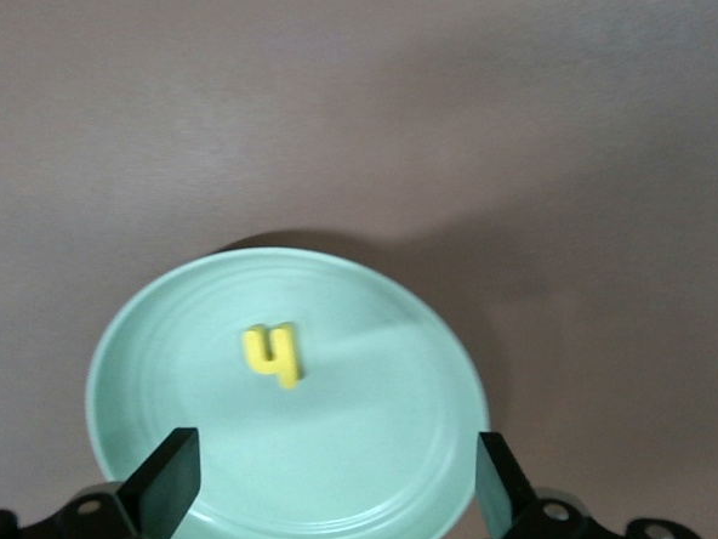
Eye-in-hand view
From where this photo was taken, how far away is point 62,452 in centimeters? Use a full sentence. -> The depth of point 62,452 is 27.8 cm.
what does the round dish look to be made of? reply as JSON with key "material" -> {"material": "plastic"}
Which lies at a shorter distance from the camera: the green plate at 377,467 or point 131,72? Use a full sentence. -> In the comparison between the green plate at 377,467 and point 131,72, the closer to the camera is point 131,72.
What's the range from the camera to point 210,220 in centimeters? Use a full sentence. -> Relative to the camera, point 210,220 sits at a depth of 23.0 cm.
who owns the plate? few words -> can't tell from the photo
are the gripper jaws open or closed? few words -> open
